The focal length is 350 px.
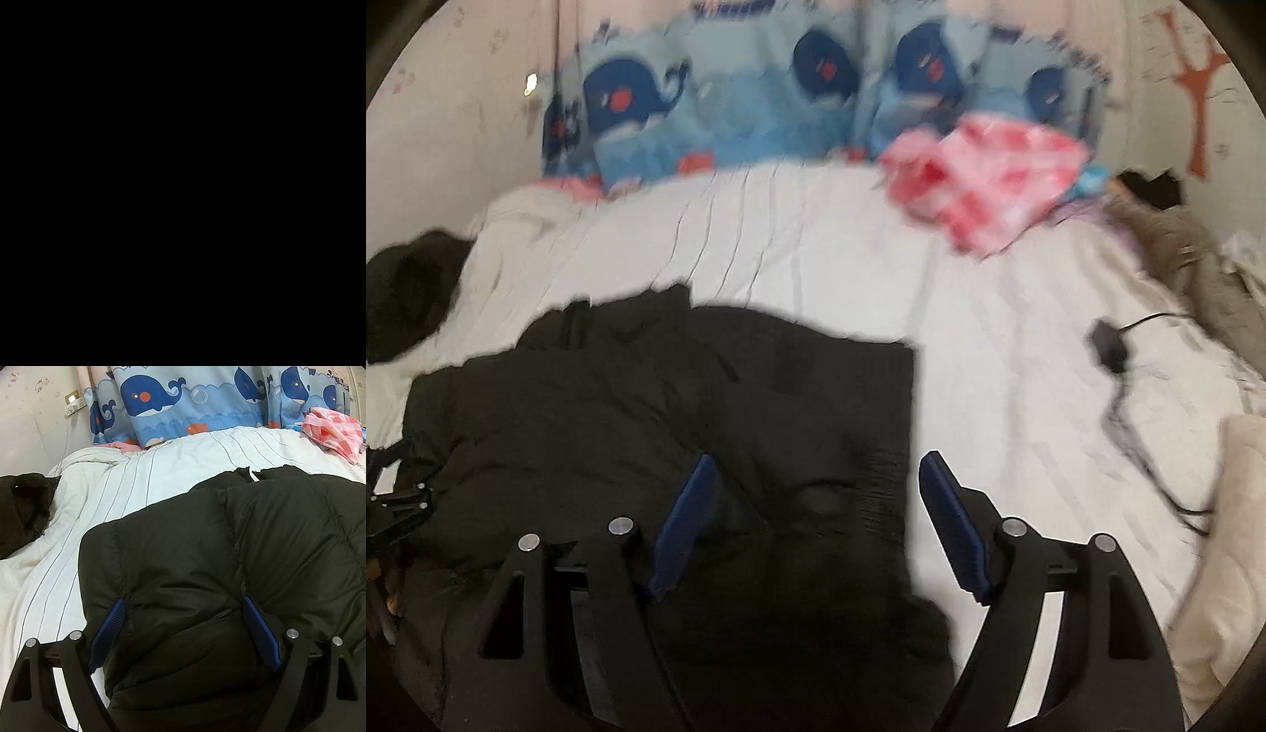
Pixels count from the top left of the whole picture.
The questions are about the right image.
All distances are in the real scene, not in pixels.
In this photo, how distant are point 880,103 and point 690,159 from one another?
43.8cm

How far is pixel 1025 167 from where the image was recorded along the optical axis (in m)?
0.451

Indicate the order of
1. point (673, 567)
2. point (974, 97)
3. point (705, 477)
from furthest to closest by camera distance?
point (974, 97)
point (705, 477)
point (673, 567)

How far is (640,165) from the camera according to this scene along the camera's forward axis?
2.132 ft

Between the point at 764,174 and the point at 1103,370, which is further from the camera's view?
the point at 764,174

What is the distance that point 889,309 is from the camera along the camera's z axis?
1.004 feet

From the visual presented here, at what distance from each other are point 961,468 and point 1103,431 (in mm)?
132

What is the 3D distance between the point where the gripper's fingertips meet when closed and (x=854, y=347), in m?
0.115

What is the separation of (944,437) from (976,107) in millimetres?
742

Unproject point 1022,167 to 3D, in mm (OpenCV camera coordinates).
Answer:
(366, -349, 454)

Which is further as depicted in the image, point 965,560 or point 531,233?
point 531,233

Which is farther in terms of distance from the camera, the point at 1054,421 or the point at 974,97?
the point at 974,97

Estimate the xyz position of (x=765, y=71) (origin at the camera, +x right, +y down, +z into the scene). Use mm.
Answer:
(-105, -653, 554)

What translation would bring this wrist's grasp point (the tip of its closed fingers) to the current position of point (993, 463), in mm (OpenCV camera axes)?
(102, 20, 46)

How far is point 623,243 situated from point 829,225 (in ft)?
1.092

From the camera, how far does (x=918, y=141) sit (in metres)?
0.423

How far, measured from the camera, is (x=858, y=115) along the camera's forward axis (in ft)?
1.900

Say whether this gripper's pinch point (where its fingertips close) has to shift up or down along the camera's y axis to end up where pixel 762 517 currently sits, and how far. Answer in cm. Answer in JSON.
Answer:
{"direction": "down", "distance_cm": 3.8}

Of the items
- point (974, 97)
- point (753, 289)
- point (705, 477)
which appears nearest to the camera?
point (705, 477)

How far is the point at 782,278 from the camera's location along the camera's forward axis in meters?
0.363

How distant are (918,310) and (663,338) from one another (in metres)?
0.217

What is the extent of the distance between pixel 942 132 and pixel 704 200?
19.51 inches

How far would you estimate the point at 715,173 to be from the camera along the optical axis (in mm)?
639

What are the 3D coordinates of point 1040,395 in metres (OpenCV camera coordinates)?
(0.173, 0.021, 0.222)

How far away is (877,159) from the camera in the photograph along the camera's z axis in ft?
1.955

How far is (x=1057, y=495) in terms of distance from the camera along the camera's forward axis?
15.0 centimetres

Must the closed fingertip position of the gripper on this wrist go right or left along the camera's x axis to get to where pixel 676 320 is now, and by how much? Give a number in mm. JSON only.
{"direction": "left", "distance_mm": 109}
